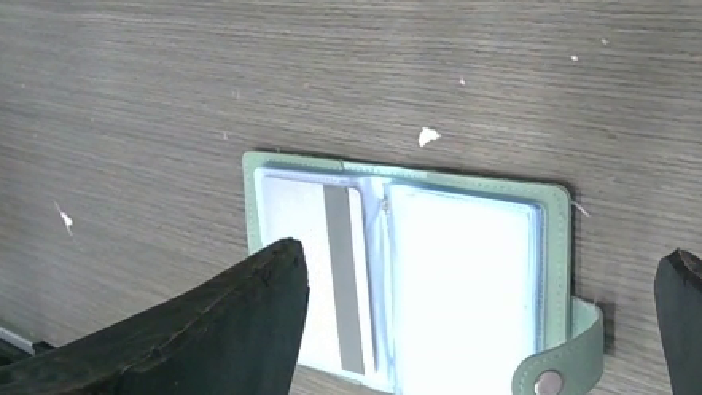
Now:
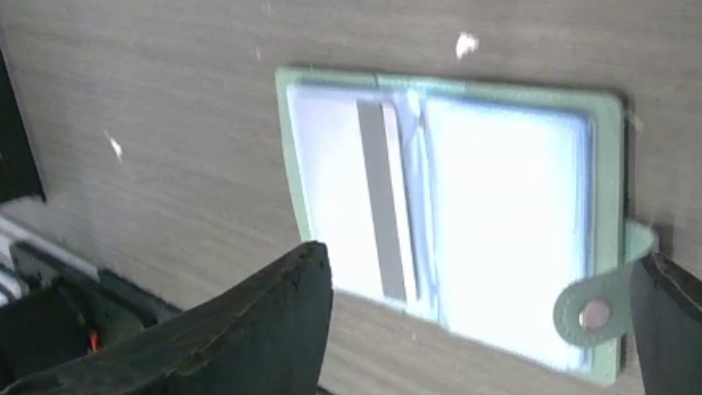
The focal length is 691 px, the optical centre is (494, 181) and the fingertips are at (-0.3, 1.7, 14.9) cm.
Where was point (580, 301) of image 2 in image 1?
[536, 372]
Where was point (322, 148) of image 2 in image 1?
[286, 227]
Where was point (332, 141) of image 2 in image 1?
[296, 221]
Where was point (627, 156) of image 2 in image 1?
[575, 241]
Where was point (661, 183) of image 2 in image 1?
[604, 265]
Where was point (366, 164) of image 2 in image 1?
[330, 243]
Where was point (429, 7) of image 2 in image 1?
[394, 100]
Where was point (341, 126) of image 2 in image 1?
[306, 207]
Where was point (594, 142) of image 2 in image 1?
[545, 227]
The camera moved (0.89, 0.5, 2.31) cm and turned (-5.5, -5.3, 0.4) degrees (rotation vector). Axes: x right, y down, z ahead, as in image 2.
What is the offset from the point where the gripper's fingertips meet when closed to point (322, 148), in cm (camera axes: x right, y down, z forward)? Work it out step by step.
In image 1: (286, 227)
Lens distortion: small
With the camera's turn undone = (286, 227) rotated by (5.5, 5.3, -0.4) degrees = (354, 161)
Shift in x = 354 - 322 = 32 px
Pixels from centre = 354 - 494 = -140 px
Depth = (focal length * move right - pixels from centre * move ahead) / shift = (691 * 0.89 - (-140) * 2.31) / 32 = (614.99 - (-323.4)) / 32 = 938.39 / 32 = 29.3 cm
Right of the camera = (x - centre x) * depth / focal length = (322 - 494) * 29.3 / 691 = -7.3 cm
Down from the camera = (y - centre y) * depth / focal length = (148 - 181) * 29.3 / 691 = -1.4 cm
From the fingertips = (right, down, depth) - fingertips = (-7.3, -1.4, 29.3) - (-0.3, 1.7, 14.9) = (-7.0, -3.1, 14.4) cm
If I closed now, would that point be between the fingertips? no
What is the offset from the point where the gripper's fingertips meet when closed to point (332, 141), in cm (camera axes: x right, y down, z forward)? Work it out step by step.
In image 1: (296, 221)
Lens distortion: small
With the camera's turn undone = (296, 221) rotated by (5.5, 5.3, -0.4) degrees = (364, 156)
Shift in x = 364 - 332 = 32 px
Pixels from centre = 364 - 494 = -130 px
Depth = (focal length * move right - pixels from centre * move ahead) / shift = (691 * 0.89 - (-130) * 2.31) / 32 = (614.99 - (-300.3)) / 32 = 915.29 / 32 = 28.6 cm
Right of the camera = (x - centre x) * depth / focal length = (332 - 494) * 28.6 / 691 = -6.7 cm
Down from the camera = (y - centre y) * depth / focal length = (141 - 181) * 28.6 / 691 = -1.7 cm
From the fingertips = (right, down, depth) - fingertips = (-6.7, -1.7, 28.6) - (-0.3, 1.7, 14.9) = (-6.4, -3.4, 13.7) cm
If I closed now, would that point be between the fingertips? no
